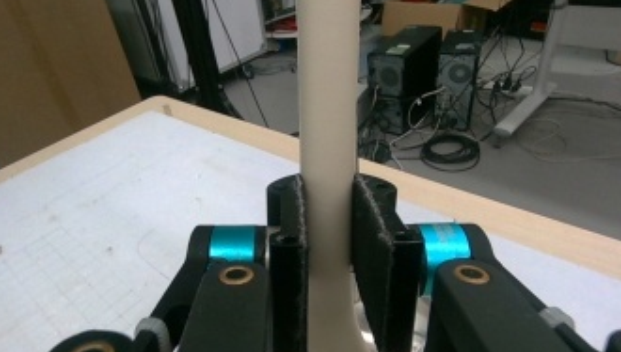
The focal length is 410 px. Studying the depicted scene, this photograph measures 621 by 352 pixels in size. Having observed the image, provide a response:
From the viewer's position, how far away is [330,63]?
0.326 ft

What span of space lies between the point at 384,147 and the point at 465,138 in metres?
0.319

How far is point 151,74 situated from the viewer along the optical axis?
2.281 metres

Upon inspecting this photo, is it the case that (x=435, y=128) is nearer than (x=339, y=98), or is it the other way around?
(x=339, y=98)

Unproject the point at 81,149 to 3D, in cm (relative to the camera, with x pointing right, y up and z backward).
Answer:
(-38.4, 4.5, -66.2)

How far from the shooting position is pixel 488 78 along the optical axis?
2085 mm

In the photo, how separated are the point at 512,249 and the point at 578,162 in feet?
4.514

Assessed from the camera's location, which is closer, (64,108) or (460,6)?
(64,108)

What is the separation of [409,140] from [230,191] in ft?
4.515

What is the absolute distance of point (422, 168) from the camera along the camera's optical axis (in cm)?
159.4

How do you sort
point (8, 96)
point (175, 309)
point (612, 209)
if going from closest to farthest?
point (175, 309)
point (612, 209)
point (8, 96)

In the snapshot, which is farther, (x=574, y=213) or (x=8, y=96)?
(x=8, y=96)

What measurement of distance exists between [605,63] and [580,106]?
19.83 inches

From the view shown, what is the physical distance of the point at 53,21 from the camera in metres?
1.729

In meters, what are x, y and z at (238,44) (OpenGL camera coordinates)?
(-0.451, 0.810, -2.532)

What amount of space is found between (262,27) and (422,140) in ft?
4.692

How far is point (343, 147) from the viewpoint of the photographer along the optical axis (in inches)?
4.14

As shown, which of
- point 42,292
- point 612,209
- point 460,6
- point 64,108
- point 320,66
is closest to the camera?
point 320,66

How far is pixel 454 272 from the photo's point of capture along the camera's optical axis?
0.234 feet

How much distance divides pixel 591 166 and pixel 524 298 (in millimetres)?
1722

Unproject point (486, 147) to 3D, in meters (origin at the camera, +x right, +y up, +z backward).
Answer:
(0.692, 0.110, -1.664)

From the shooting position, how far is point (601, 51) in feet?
7.440

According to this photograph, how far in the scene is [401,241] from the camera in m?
0.078
